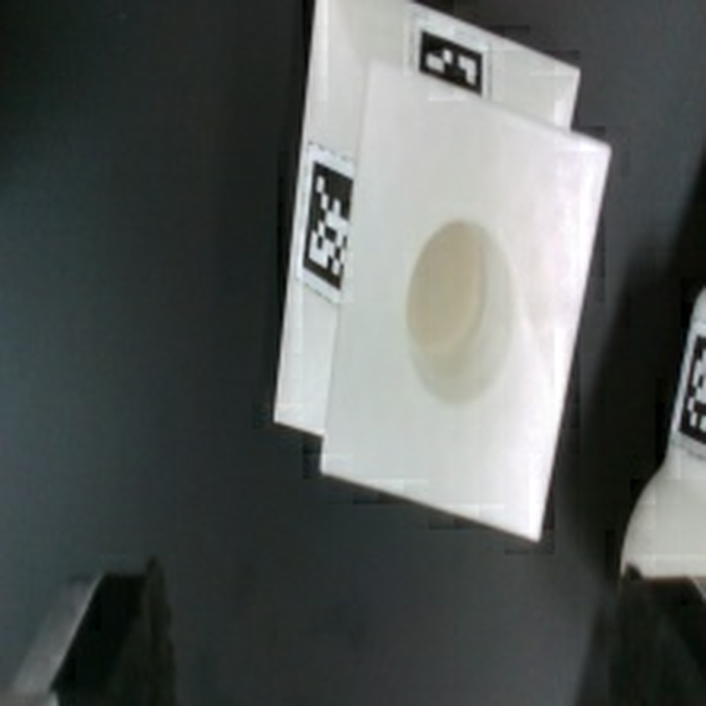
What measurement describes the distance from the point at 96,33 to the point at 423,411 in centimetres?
13.1

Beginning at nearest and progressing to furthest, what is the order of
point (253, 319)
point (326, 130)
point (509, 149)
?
point (509, 149), point (326, 130), point (253, 319)

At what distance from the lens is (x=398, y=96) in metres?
0.11

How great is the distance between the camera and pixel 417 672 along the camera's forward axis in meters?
0.20

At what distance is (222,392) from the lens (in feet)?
0.61

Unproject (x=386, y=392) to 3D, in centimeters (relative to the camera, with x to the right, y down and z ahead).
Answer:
(0.7, 0.6, 11.9)

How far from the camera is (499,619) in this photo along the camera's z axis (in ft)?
0.67

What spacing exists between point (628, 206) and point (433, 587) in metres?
0.11

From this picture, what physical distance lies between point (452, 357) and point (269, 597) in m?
0.10

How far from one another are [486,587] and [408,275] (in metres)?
0.11

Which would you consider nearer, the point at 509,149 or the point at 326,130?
the point at 509,149

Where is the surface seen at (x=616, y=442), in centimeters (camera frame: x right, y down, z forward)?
(10.1, 2.1, 19.5)

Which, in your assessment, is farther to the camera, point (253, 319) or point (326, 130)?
point (253, 319)

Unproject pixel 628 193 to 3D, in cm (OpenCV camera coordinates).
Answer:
(9.8, -3.1, 18.1)

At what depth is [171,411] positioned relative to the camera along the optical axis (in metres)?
0.18

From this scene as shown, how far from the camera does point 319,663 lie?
202 mm

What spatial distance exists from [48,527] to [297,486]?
0.09 meters

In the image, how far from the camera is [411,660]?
0.669 ft

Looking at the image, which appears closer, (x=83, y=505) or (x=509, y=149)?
(x=509, y=149)

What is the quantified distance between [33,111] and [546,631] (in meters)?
0.22

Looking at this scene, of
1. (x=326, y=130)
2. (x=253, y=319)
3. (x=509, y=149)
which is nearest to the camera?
(x=509, y=149)

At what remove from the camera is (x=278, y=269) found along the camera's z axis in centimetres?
17.9

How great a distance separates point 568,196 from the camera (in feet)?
0.38
